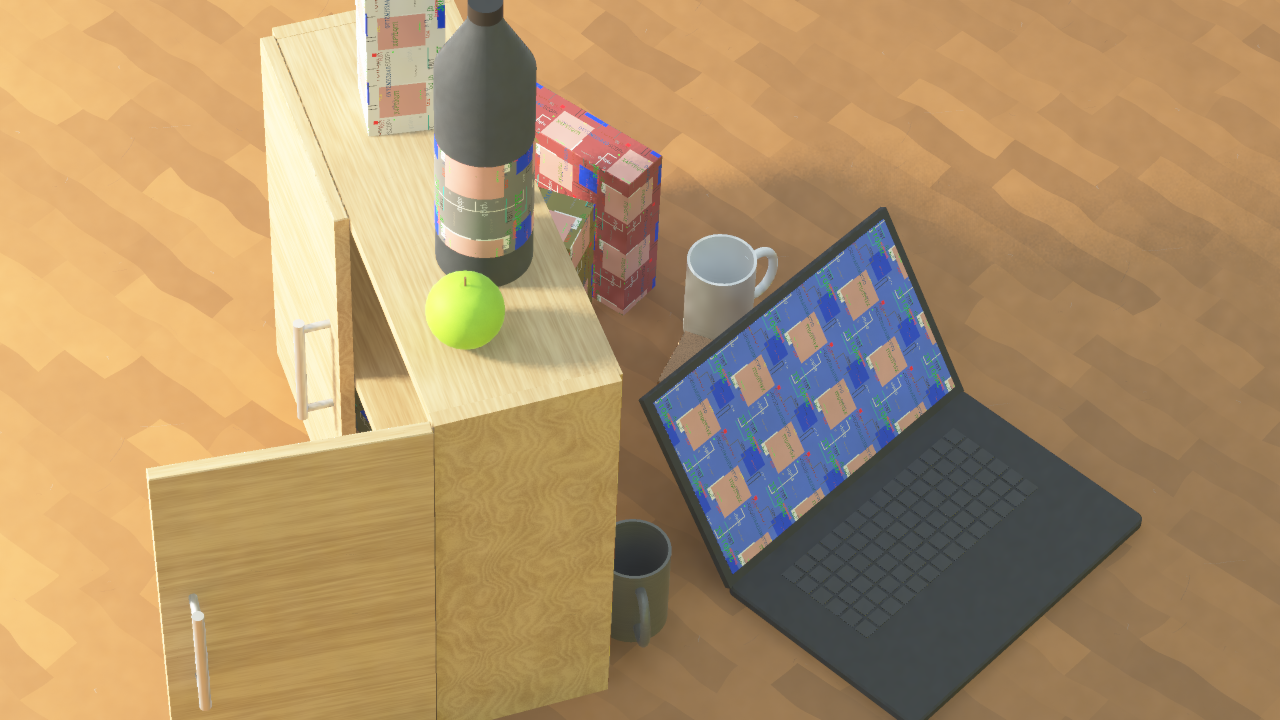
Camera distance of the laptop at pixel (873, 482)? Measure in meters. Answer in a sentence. From where the picture was taken, the laptop at pixel (873, 482) is about 3.93 metres away.
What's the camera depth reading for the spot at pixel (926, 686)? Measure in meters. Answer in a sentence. As far as I can tell, the spot at pixel (926, 686) is 3.76 metres from the camera.
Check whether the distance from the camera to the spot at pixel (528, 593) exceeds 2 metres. Yes
